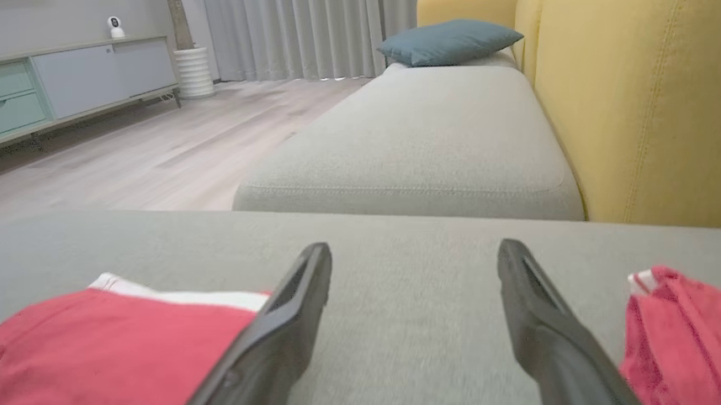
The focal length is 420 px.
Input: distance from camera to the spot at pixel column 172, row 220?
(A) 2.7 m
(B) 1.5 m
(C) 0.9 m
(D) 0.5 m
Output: D
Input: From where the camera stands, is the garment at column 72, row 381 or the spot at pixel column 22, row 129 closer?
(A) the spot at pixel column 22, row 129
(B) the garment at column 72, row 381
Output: B
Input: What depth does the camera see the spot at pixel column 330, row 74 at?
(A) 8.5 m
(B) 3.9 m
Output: B
